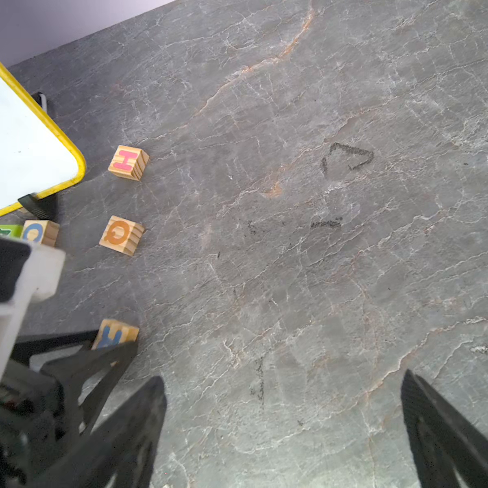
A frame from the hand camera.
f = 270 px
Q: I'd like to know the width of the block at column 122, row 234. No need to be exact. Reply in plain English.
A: The block at column 122, row 234 is approximately 3 cm in width.
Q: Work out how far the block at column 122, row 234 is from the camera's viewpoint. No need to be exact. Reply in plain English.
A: The distance between the lens and the block at column 122, row 234 is 26 cm.
